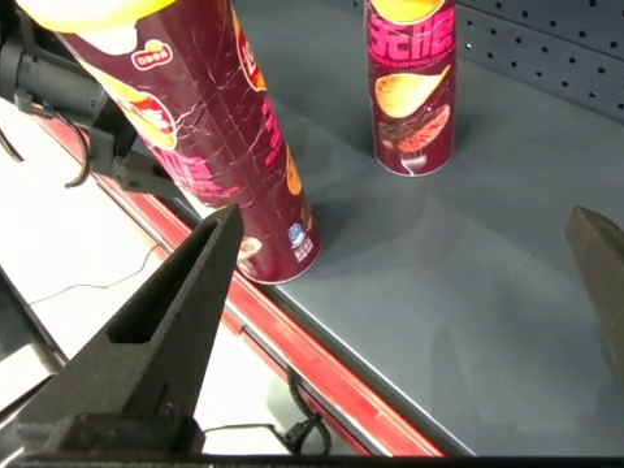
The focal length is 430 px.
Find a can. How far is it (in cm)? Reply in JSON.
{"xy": [165, 51], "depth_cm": 13.6}
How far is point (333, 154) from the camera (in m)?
0.370
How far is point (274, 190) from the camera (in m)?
0.220
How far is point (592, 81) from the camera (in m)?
0.353
